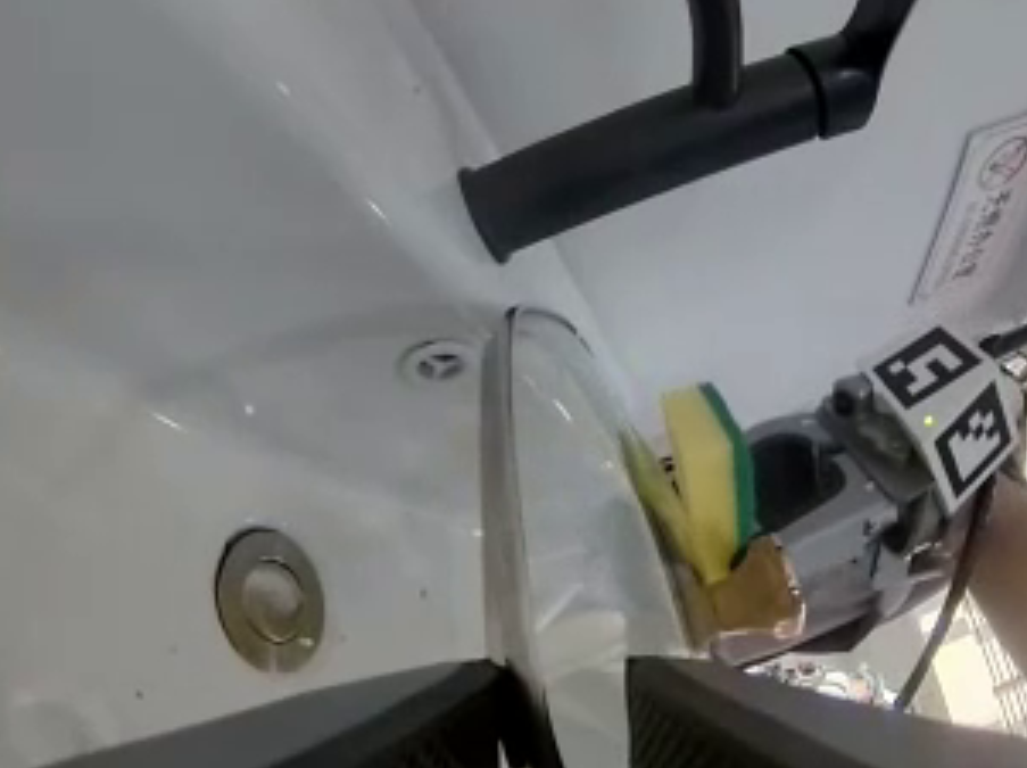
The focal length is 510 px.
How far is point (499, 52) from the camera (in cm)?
22.7
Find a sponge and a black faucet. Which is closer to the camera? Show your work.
Sponge: at (711, 455), depth: about 24.4 cm
Black faucet: at (742, 110), depth: about 18.8 cm
Compare the depths: 18.8 < 24.4
Closer: black faucet
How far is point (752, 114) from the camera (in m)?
0.189
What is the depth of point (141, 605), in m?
0.135
